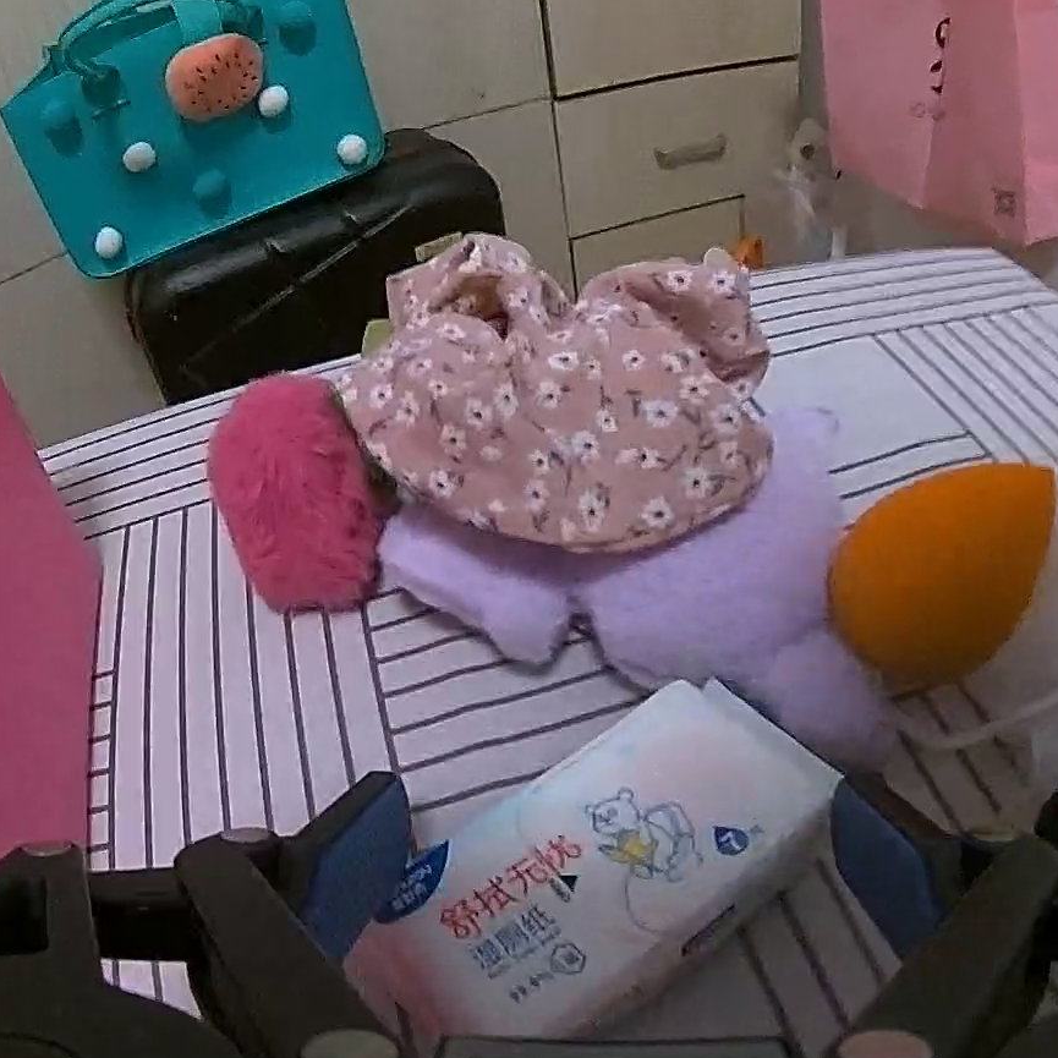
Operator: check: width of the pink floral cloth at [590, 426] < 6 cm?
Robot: no
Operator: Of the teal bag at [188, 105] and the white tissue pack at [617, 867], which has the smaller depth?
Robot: the white tissue pack
